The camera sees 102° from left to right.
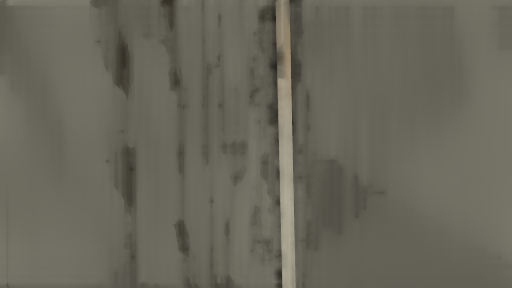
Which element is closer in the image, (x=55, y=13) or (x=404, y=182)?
(x=404, y=182)

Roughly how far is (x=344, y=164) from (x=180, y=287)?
0.388 feet

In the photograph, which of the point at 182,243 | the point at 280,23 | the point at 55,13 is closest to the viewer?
the point at 55,13

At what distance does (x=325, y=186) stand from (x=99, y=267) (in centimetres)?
9.2

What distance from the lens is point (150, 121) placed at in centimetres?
9.7

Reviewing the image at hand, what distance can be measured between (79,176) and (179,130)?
2.44 inches

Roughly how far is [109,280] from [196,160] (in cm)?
8.0

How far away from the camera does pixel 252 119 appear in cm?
36.6

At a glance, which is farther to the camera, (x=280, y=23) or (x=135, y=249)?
(x=280, y=23)

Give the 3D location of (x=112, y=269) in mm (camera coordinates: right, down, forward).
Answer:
(-52, 45, 75)

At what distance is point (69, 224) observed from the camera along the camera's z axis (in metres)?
0.061

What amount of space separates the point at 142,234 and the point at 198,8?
152 millimetres

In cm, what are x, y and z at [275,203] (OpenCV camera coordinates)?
(8.1, 24.7, 86.4)

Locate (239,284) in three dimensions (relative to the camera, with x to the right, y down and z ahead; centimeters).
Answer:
(-2.0, 17.0, 25.2)

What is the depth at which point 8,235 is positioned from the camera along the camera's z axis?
0.156 ft

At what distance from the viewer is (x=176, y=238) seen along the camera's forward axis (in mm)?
117

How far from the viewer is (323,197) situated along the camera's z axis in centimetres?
10.5

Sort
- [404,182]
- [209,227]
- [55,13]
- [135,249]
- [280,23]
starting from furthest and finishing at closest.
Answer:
1. [280,23]
2. [209,227]
3. [135,249]
4. [55,13]
5. [404,182]

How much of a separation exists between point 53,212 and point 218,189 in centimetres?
13.3

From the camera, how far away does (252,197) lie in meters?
0.350

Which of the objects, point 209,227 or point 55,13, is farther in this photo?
point 209,227

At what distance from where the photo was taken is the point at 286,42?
1212mm

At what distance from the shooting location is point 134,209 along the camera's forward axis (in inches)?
3.38
